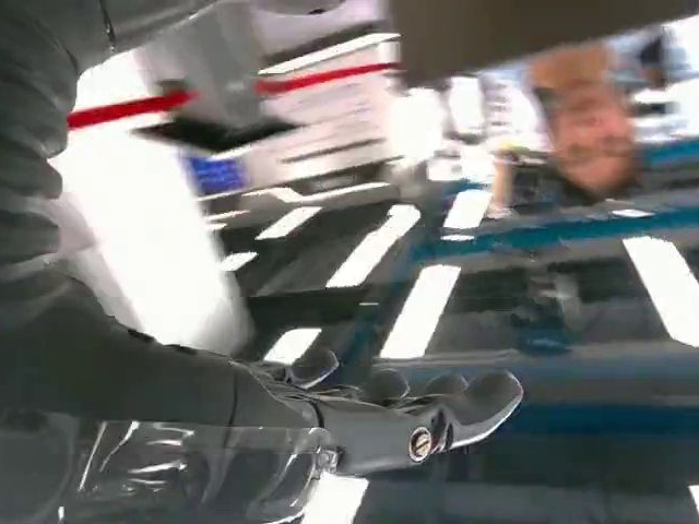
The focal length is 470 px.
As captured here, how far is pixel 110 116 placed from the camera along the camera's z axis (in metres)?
1.48

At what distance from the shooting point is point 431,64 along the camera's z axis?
0.35m

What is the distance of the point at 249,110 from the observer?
1.50 m

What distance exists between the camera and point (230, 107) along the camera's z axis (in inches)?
56.88

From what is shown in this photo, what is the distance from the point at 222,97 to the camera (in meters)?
1.42

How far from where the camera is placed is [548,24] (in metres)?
0.32
